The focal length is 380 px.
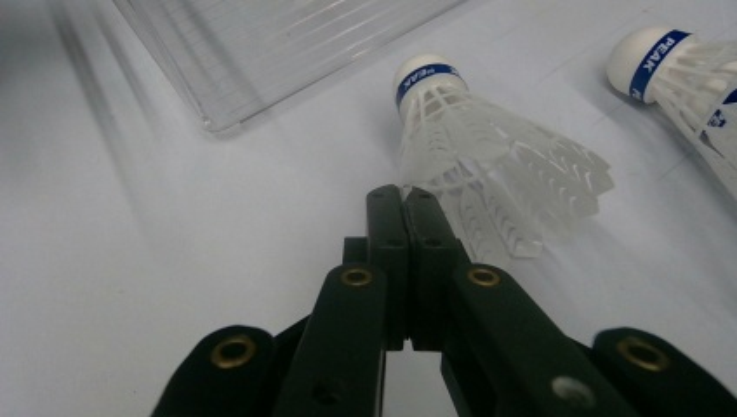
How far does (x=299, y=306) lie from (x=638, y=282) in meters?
0.112

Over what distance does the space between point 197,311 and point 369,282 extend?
0.280 feet

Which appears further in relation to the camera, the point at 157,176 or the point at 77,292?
the point at 157,176

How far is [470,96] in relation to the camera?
122 millimetres

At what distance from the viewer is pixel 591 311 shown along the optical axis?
0.119m

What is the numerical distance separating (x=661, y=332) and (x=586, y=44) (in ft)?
0.416

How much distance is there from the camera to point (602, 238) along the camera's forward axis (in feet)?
0.424

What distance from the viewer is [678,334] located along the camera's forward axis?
0.114 meters

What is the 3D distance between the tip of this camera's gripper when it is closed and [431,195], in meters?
0.016

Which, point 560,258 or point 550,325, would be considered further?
point 560,258

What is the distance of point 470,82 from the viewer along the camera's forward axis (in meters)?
0.166

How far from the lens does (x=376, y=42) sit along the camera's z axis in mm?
181

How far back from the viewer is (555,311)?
0.120 meters

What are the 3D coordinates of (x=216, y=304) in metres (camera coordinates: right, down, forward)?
(-0.052, 0.033, 0.130)

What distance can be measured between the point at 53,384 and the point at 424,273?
130mm

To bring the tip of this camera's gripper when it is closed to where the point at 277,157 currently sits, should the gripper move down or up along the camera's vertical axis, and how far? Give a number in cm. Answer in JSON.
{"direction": "up", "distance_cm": 2.8}

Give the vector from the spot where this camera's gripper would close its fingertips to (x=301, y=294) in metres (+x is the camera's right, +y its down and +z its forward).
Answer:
(-0.032, 0.023, 0.017)

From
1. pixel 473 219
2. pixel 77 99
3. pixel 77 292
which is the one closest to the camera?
pixel 473 219

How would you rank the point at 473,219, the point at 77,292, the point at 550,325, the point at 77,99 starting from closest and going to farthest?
the point at 550,325 → the point at 473,219 → the point at 77,292 → the point at 77,99

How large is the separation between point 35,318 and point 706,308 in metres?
0.224

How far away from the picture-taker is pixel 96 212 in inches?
5.94

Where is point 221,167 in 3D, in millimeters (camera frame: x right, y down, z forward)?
(-60, -17, 156)

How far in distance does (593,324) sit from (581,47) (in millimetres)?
124

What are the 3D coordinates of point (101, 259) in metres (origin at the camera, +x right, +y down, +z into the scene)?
(-0.100, 0.019, 0.141)

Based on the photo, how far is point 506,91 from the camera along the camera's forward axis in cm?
16.2

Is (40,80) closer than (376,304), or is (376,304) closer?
(376,304)

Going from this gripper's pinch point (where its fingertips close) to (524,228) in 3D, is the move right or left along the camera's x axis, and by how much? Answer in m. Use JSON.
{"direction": "right", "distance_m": 0.039}
